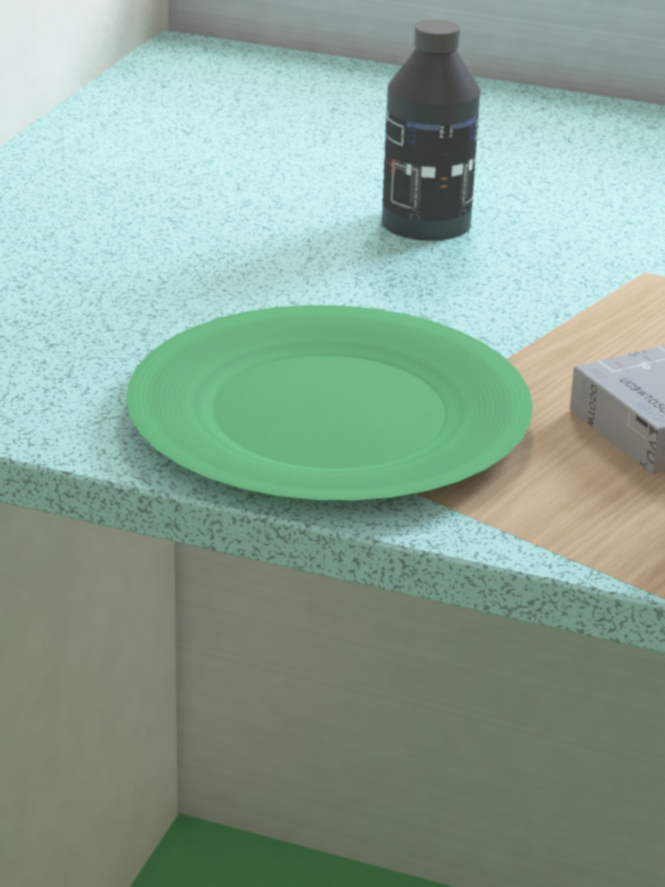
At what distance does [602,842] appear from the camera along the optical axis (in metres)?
2.029

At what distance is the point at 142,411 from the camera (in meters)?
1.145

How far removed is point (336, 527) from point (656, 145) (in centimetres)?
60.9

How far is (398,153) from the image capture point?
1.371m

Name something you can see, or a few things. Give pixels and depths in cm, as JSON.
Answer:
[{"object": "plate", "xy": [329, 402], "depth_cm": 118.1}]

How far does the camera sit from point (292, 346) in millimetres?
1235

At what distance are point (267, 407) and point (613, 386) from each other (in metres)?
0.198

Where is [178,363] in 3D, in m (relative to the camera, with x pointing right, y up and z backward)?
(-0.091, 0.047, -1.201)

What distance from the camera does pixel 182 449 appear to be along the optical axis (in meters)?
1.111

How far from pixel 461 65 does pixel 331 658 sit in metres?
0.833

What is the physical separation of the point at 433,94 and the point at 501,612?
16.94 inches

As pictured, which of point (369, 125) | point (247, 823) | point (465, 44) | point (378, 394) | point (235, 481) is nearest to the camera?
point (235, 481)

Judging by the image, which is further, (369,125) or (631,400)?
(369,125)

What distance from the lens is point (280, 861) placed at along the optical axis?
84.66 inches

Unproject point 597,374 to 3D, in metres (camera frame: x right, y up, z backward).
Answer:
(0.151, 0.039, -1.166)

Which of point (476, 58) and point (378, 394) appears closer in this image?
point (378, 394)

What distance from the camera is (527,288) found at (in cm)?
133.1

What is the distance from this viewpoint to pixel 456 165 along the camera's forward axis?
136.9 cm
